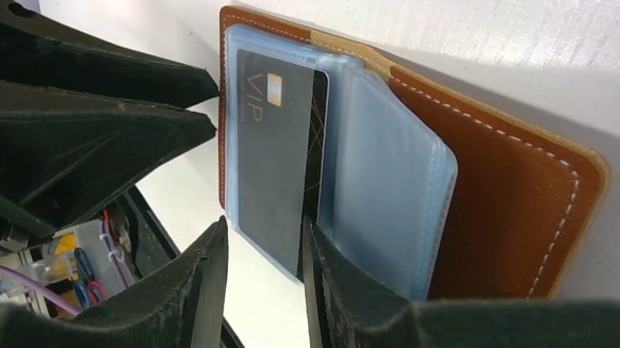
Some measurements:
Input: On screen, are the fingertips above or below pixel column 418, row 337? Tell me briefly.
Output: In the 2D image, the fingertips are above pixel column 418, row 337.
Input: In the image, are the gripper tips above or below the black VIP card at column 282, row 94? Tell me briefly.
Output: The gripper tips appear below the black VIP card at column 282, row 94 in the image.
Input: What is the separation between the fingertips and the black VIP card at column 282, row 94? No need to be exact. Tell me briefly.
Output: Estimated at 2 inches.
